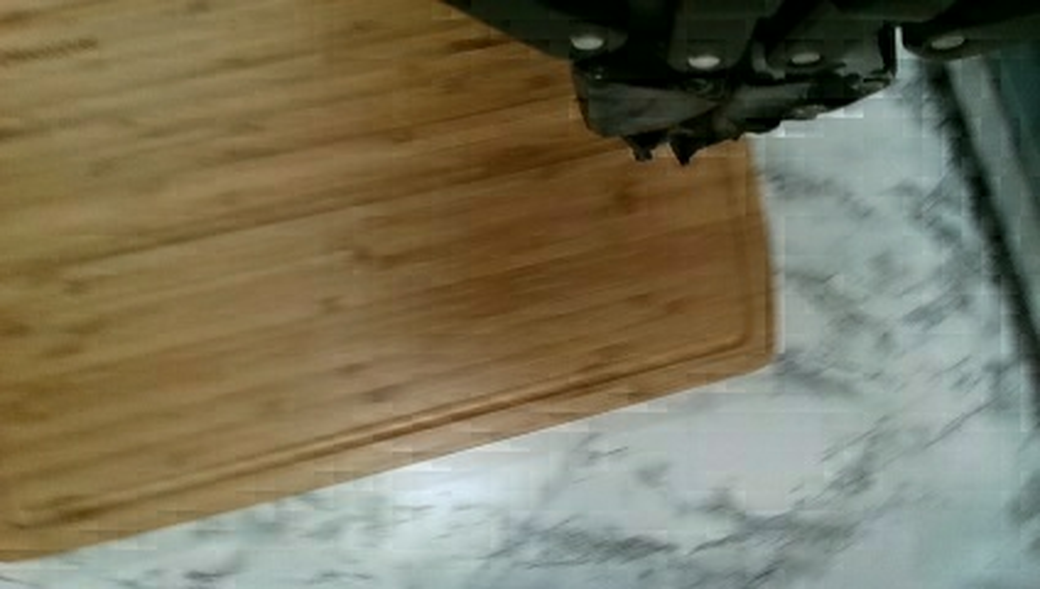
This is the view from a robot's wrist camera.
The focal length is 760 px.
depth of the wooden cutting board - 38.5 centimetres.
